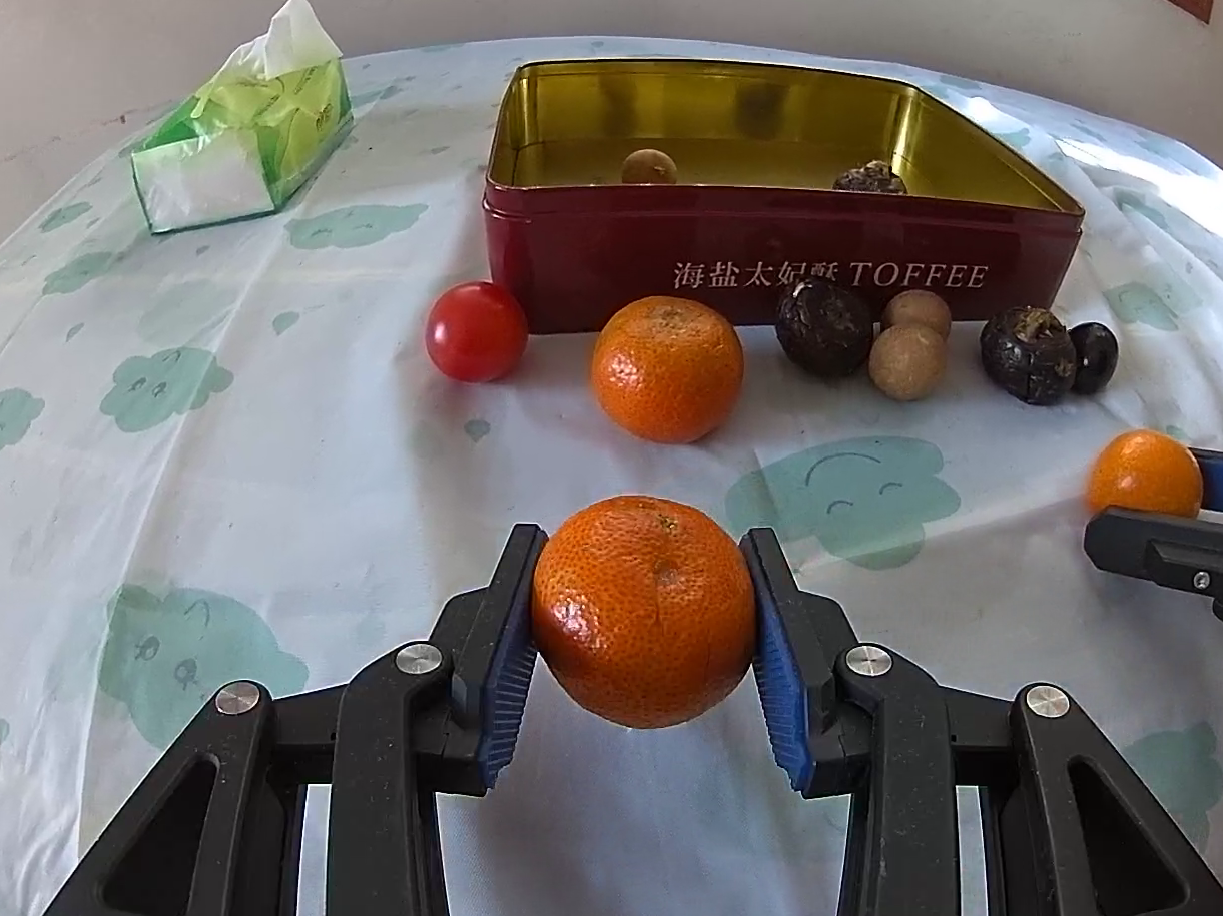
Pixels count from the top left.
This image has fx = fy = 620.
**Question:** Which is horizontally closer to the image's left edge, the wrinkled fruit at 869,177 or the green tissue pack?
**Answer:** The green tissue pack.

**Question:** To stop the dark plum from being pushed sideways into the red tomato at 476,332, which side of the dark plum should a stopper go on, left or right, as the camera sees it?
**Answer:** Left.

**Question:** Suppose the dark plum gets bumped leftward in the photo. Does that move it toward the centre?
**Answer:** Yes.

**Question:** When swapping the green tissue pack and the wrinkled fruit at 869,177, which object travels toward the right of the frame: the wrinkled fruit at 869,177 or the green tissue pack?
**Answer:** The green tissue pack.

**Question:** Scanning the photo from top to bottom, do you reach the red tomato at 476,332 after the green tissue pack?
**Answer:** Yes.

